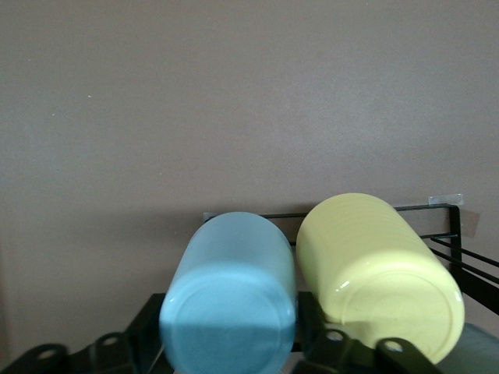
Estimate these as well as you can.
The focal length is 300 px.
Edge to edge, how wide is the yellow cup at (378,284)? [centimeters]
5.4 centimeters

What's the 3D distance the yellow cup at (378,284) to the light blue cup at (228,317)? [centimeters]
Approximately 6.3 centimeters.

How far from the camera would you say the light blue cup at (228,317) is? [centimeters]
Around 12.5 centimeters.

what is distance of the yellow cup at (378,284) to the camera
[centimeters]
The depth is 12.1 centimeters.

